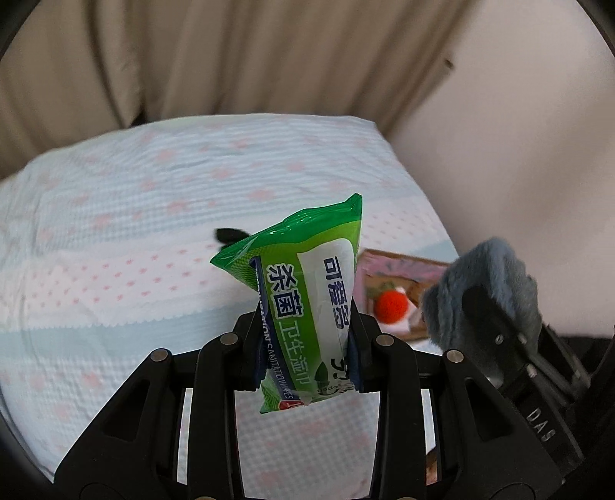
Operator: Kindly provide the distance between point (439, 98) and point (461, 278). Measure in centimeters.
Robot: ~93.5 cm
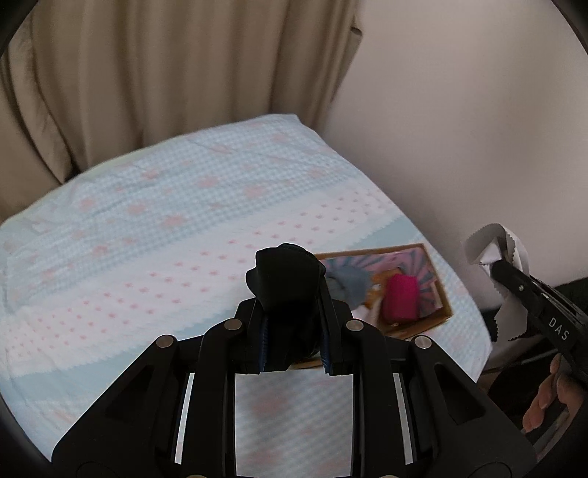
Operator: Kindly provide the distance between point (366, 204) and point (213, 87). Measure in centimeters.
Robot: ~60.6 cm
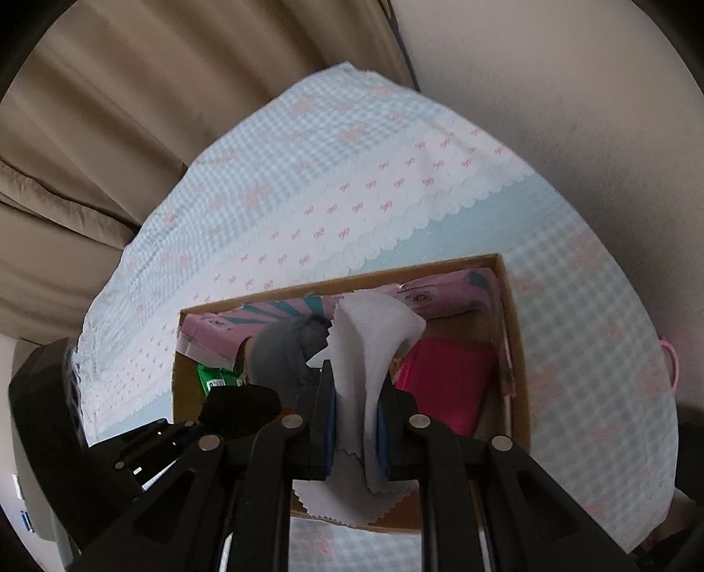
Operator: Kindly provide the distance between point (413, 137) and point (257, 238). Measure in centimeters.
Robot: ~27.9 cm
